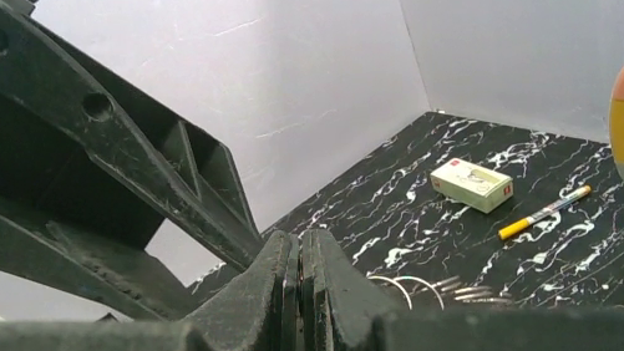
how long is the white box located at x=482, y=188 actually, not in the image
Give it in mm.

About 116 millimetres.

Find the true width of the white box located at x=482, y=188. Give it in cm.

About 6.0 centimetres.

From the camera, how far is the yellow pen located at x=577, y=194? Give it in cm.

About 65.0 centimetres.

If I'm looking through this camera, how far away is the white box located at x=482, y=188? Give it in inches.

About 27.0 inches.

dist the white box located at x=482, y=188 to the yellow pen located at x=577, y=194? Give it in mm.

About 121 millimetres.

